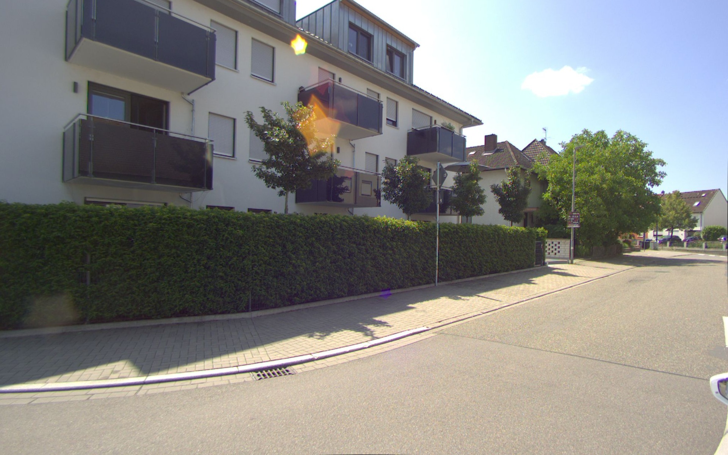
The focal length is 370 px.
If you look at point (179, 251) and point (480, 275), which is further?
point (480, 275)

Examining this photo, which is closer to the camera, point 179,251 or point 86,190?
point 179,251

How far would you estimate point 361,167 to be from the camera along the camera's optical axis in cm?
1399

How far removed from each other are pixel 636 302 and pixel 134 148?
11.9 metres

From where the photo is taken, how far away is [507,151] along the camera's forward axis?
1186 inches

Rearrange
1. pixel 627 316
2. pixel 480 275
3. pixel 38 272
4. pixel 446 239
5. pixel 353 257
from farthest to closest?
pixel 480 275, pixel 446 239, pixel 353 257, pixel 627 316, pixel 38 272

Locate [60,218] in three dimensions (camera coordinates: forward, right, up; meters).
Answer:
(5.90, -4.84, 0.18)

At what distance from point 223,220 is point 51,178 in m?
5.17

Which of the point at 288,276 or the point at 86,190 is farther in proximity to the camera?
the point at 86,190

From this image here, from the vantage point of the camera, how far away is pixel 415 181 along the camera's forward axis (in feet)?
39.5

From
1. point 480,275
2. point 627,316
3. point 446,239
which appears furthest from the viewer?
point 480,275

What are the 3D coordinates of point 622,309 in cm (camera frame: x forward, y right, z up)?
(776, 532, -158)

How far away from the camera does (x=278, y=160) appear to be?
9010 mm

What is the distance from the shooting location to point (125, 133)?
8.35 metres

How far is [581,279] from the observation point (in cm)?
1385

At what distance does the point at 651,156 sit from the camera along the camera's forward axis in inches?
1191

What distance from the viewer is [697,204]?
256 feet

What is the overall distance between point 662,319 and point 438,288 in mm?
4998

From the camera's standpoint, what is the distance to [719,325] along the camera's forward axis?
6.27 meters

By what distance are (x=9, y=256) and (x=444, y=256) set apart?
10.2 m

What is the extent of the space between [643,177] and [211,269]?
3627cm

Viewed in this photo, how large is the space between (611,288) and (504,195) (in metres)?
8.01

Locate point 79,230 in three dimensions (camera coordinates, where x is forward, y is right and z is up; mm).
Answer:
(5994, -4622, -9)
